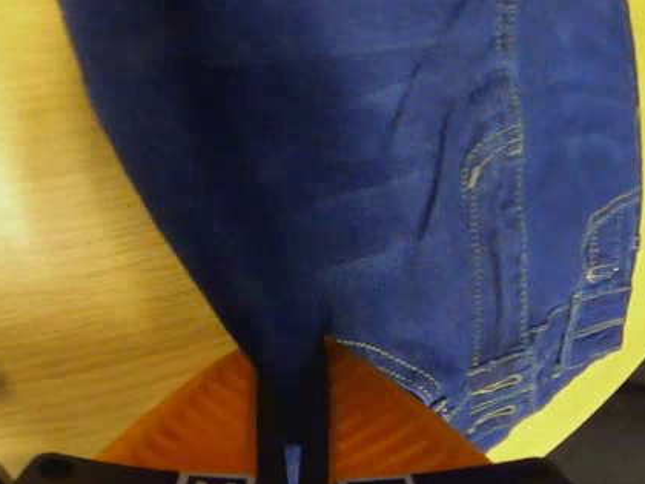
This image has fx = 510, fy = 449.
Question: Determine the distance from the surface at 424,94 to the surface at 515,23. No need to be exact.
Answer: 3 inches.

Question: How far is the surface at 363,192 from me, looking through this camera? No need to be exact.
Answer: 7 inches.

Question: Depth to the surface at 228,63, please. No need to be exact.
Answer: 5 inches.

